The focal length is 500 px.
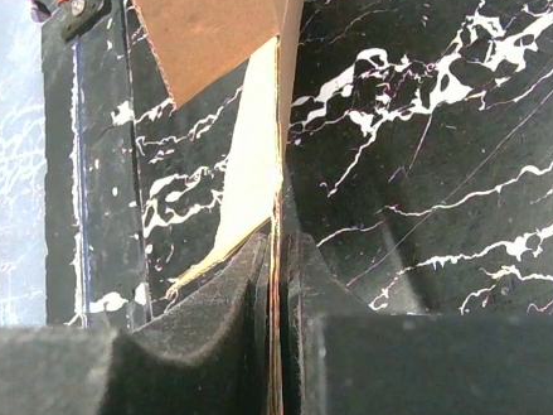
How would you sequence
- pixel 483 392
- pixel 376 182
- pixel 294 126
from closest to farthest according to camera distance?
pixel 483 392 < pixel 376 182 < pixel 294 126

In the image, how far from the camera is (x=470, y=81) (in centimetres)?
24.7

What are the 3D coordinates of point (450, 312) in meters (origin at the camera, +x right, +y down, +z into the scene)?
(0.083, 0.050, 0.232)

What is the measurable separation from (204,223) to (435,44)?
18.5 centimetres

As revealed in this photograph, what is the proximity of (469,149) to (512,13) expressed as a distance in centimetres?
7.4

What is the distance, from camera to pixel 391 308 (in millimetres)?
250

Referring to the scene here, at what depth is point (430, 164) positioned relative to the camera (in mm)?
252

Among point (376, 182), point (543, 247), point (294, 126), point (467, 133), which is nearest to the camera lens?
point (543, 247)

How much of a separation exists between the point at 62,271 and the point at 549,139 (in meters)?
0.382

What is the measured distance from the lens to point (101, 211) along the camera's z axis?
41.7cm

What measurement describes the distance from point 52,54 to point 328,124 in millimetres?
367

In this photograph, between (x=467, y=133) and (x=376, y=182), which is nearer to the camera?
(x=467, y=133)

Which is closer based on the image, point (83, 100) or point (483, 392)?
point (483, 392)

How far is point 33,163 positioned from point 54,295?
0.147m

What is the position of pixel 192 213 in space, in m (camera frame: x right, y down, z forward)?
(-0.058, 0.004, 0.349)

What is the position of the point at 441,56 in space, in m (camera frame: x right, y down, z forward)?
(0.089, -0.082, 0.259)

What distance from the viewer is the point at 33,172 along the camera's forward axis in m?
0.496

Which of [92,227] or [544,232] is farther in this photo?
[92,227]

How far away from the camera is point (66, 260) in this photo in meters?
0.430

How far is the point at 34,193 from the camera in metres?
0.486

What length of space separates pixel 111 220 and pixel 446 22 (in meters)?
0.290

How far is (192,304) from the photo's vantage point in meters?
0.091

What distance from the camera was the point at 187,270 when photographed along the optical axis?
0.339 meters
